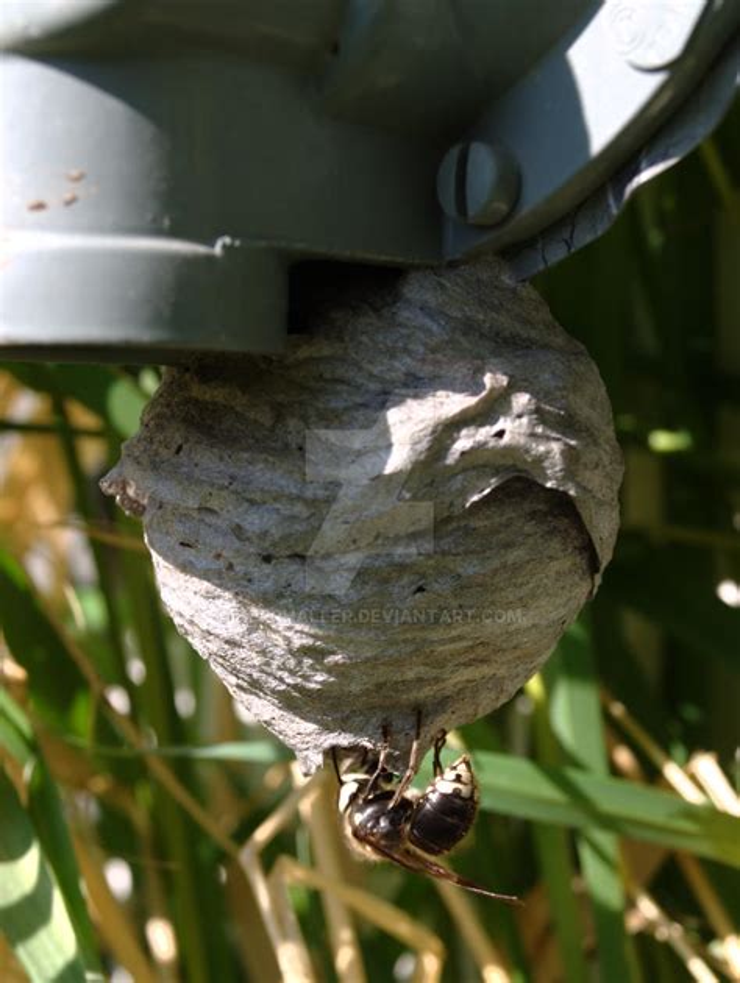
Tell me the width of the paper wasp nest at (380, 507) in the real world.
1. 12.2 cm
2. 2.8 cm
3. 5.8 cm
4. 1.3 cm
3.
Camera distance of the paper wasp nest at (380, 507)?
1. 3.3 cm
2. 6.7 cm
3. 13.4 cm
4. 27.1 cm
4.
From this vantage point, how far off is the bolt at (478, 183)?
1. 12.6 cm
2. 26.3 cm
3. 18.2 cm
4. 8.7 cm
2.
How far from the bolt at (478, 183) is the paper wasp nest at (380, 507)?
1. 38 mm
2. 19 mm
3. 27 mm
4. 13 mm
1.
